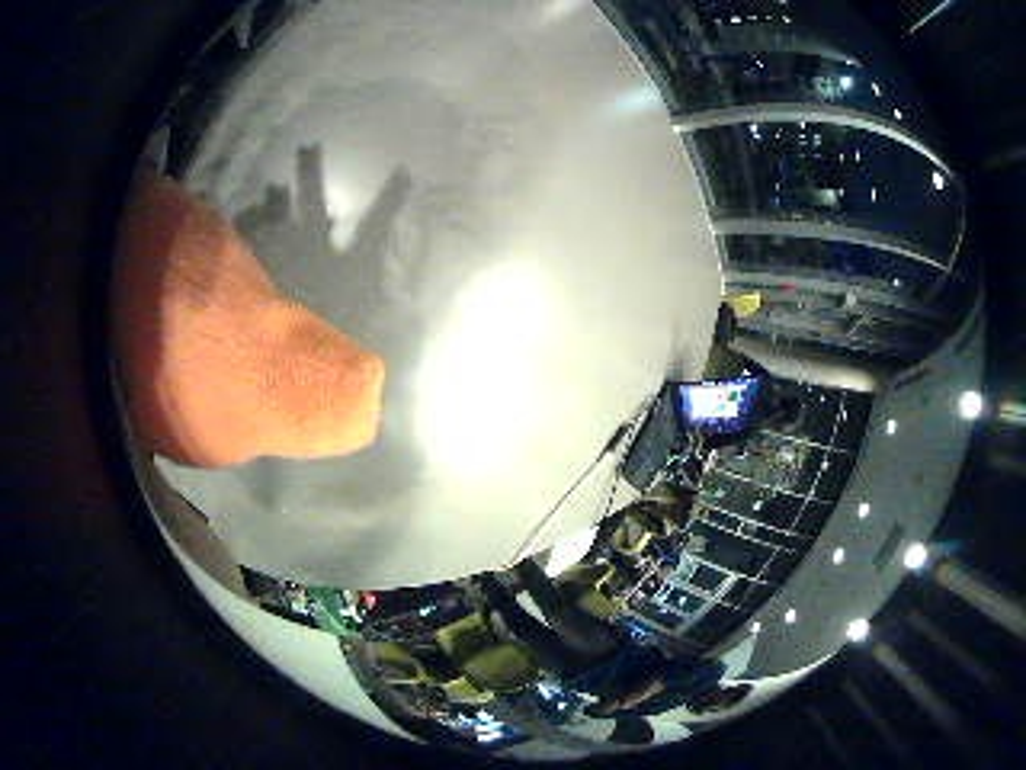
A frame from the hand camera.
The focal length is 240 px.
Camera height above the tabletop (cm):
18
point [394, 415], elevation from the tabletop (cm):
0
